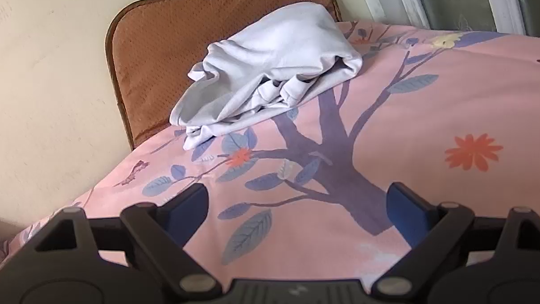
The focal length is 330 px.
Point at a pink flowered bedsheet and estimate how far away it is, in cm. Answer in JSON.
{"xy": [488, 121], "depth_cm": 17.1}
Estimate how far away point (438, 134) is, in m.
0.186
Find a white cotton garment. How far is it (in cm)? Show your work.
Location: (292, 55)
Edges: (170, 117), (339, 31)
Apparent size = √((339 − 170)² + (117 − 31)²) = 190 px
Actual size ≈ 19.0 cm
Depth = focal length × actual size ÷ apparent size = 330 × 19.0 ÷ 190 = 33.0 cm
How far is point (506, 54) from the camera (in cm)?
21.7
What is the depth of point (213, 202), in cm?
24.6
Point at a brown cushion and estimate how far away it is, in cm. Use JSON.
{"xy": [158, 36], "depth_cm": 45.6}
